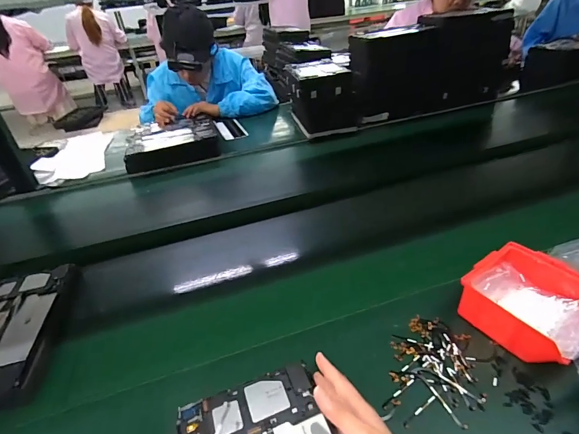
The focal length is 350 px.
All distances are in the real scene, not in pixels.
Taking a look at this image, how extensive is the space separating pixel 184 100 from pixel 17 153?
604 millimetres

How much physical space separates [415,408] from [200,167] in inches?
34.34

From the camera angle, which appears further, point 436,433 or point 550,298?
point 550,298

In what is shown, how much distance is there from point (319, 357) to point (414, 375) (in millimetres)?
127

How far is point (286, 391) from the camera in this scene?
1.281ft

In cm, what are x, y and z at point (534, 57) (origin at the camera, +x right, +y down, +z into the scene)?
(89.0, -58.0, 124.4)

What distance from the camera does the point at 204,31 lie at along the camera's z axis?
1.137 meters

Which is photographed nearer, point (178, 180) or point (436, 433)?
point (436, 433)

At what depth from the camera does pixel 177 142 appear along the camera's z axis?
0.962 meters

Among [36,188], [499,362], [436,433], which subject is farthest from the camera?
[36,188]

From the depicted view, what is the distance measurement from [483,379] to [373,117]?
83.2cm

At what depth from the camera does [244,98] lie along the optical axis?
1225 mm

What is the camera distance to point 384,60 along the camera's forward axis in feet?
3.339

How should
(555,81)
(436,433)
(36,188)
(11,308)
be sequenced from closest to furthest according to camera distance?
(436,433), (11,308), (36,188), (555,81)

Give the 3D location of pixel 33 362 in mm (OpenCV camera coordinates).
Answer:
(-336, 191, 469)

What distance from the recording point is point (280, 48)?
1.494m

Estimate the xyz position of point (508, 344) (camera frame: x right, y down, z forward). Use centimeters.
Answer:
(26.9, 15.6, 42.0)

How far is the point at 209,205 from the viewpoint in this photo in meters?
1.181

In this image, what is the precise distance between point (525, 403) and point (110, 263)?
0.695 m

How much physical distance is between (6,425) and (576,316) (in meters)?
0.688

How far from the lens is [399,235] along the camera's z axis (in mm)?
1356

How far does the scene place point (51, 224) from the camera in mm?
1006
